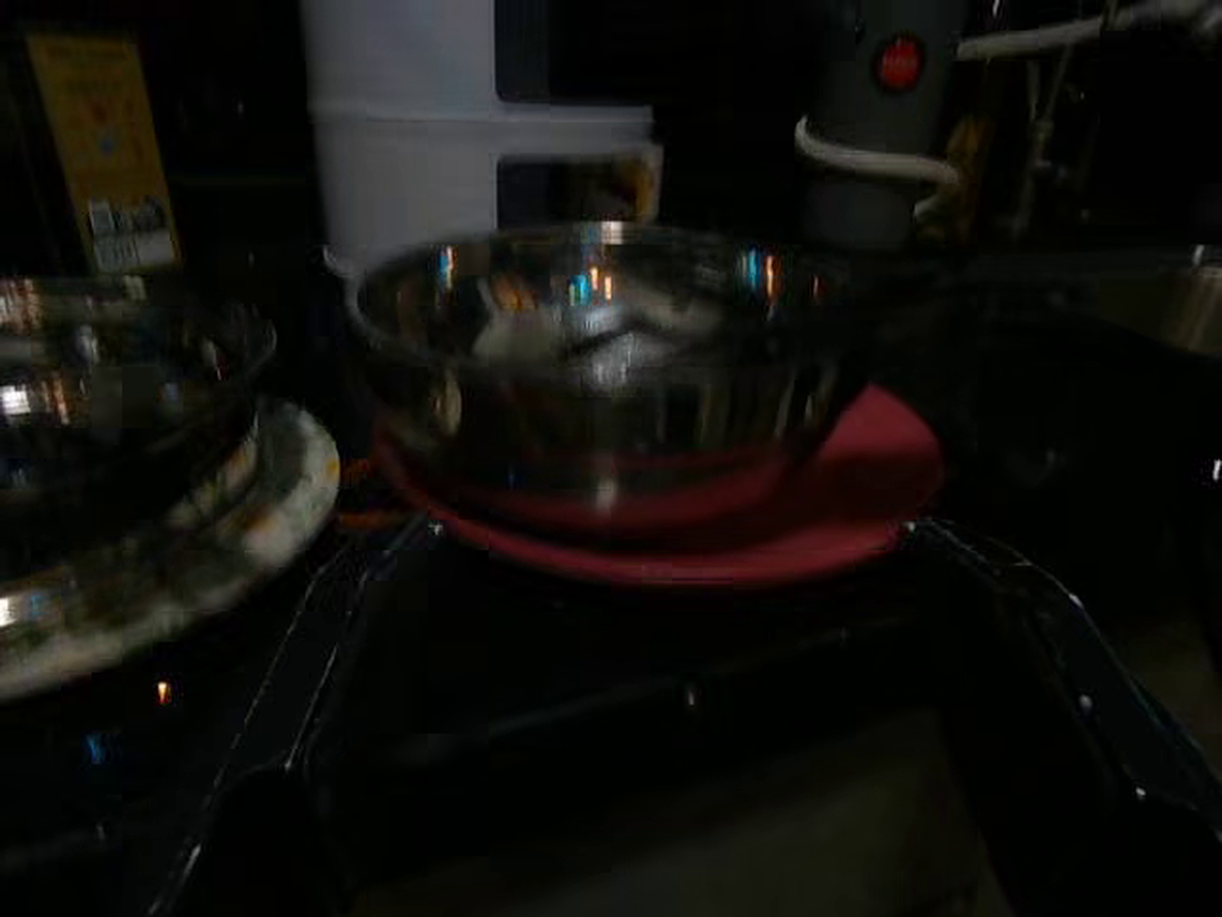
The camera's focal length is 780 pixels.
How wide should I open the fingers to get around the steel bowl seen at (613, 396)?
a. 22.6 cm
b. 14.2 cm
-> b. 14.2 cm
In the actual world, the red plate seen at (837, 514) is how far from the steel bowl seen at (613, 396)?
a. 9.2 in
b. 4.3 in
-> b. 4.3 in
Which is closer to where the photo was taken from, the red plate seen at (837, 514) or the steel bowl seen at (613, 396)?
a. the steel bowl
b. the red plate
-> a. the steel bowl
